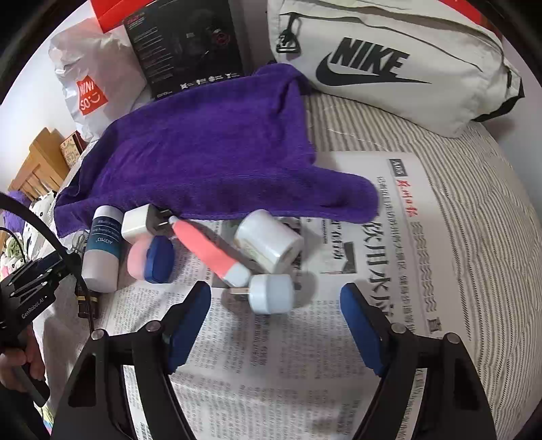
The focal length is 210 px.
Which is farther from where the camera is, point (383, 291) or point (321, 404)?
point (383, 291)

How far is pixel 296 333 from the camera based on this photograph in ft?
0.362

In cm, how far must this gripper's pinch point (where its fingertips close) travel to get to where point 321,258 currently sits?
3.4

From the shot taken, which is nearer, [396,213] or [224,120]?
[396,213]

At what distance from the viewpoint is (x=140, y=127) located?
0.871 ft

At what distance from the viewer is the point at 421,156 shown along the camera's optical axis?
0.171 m

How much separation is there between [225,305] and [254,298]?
29 millimetres

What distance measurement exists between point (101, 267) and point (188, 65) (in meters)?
0.378

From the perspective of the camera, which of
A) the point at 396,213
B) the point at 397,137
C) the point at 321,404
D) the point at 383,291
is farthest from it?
the point at 397,137

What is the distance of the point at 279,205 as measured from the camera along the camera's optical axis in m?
0.141

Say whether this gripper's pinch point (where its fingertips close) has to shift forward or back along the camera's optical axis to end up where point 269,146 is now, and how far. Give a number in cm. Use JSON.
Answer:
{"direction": "forward", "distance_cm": 5.9}

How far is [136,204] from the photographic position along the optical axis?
149mm

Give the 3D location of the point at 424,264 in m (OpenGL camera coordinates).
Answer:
(0.103, -0.024, -0.116)

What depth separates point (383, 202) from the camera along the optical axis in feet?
0.469

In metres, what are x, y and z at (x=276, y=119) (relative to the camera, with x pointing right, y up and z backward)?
(0.001, 0.121, -0.206)

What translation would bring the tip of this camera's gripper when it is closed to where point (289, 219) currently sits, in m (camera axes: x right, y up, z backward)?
(0.009, 0.044, -0.021)

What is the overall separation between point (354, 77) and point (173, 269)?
11.21 inches

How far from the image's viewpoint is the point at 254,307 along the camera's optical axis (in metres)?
0.109

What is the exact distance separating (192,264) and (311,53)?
279mm

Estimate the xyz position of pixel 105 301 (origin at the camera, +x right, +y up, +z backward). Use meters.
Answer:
(-0.152, -0.064, -0.132)

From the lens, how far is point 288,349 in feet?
0.346

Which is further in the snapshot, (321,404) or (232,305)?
(232,305)

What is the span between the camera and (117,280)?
134 mm

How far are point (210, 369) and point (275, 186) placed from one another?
12.1 centimetres

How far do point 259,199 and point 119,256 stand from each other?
0.132 m

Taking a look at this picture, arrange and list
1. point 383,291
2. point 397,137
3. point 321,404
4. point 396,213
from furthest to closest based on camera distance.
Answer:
point 397,137, point 396,213, point 383,291, point 321,404

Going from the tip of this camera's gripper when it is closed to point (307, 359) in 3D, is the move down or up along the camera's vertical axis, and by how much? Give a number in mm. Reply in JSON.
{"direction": "down", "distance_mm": 37}
